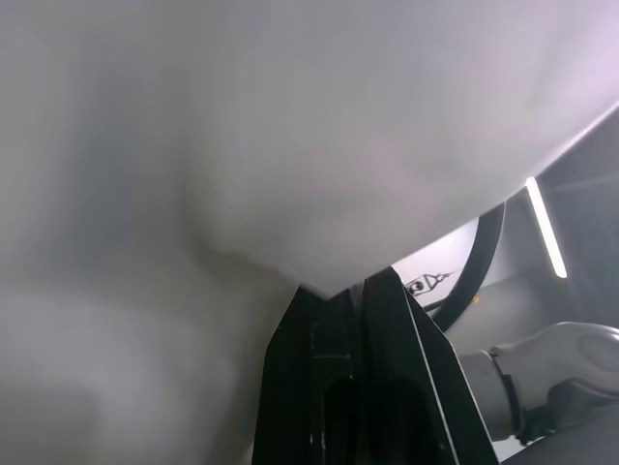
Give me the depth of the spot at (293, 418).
Depth: 5.4 centimetres.
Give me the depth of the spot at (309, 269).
Depth: 6.8 centimetres.
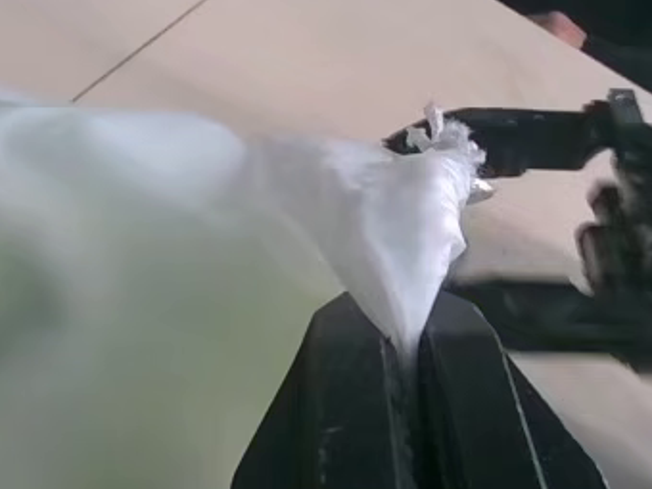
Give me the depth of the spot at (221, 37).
Depth: 37.1 centimetres.
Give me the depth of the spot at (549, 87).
Depth: 52.1 centimetres.
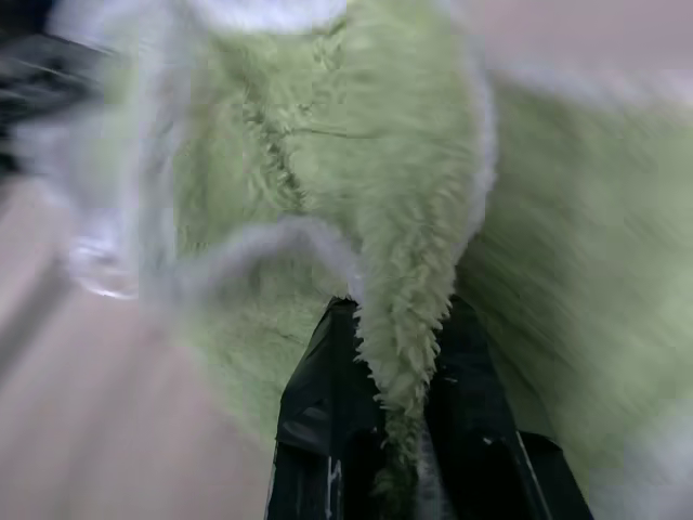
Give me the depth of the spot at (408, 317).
Depth: 6.3 centimetres.
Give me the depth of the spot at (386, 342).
Depth: 6.3 centimetres.
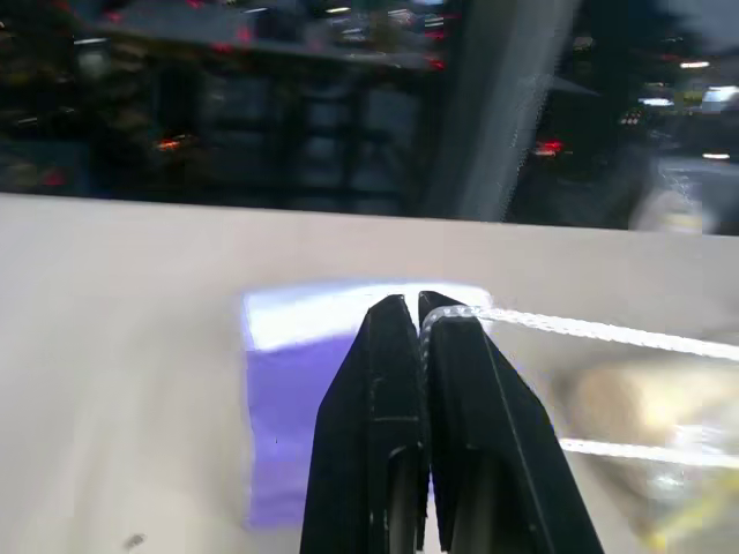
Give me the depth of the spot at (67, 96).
Depth: 90.3 centimetres.
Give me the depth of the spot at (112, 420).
Depth: 21.9 centimetres.
